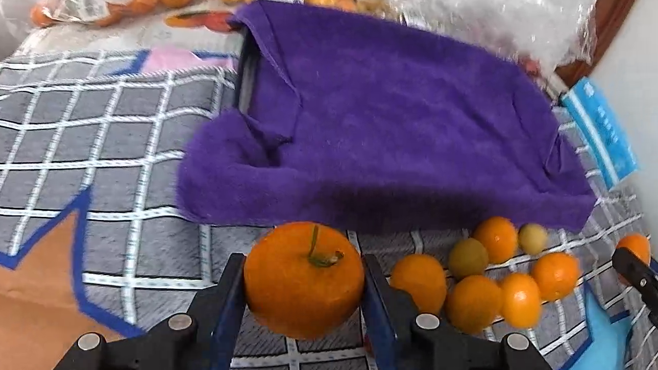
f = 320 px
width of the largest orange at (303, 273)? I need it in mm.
About 38 millimeters

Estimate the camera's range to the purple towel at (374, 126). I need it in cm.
About 23.1 centimeters

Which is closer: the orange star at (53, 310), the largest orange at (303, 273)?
The largest orange

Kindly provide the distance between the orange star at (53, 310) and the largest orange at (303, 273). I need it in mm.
About 140 millimeters

